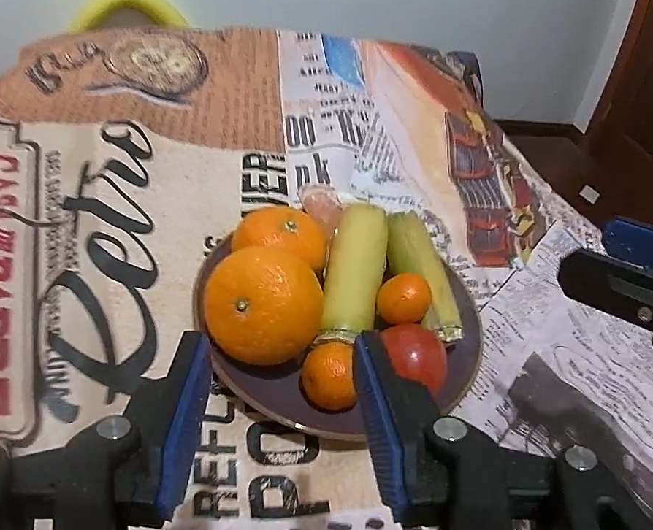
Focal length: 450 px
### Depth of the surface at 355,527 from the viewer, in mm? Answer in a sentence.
In this image, the depth of the surface at 355,527 is roughly 205mm.

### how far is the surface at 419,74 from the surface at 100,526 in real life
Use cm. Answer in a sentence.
Between the surface at 100,526 and the surface at 419,74, the distance is 62cm.

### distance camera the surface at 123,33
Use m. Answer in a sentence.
The surface at 123,33 is at a depth of 0.48m.

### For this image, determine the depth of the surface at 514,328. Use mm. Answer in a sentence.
The distance between the lens and the surface at 514,328 is 327mm.

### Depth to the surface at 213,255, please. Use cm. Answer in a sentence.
The surface at 213,255 appears at a camera distance of 30cm.

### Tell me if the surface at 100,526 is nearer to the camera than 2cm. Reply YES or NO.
NO

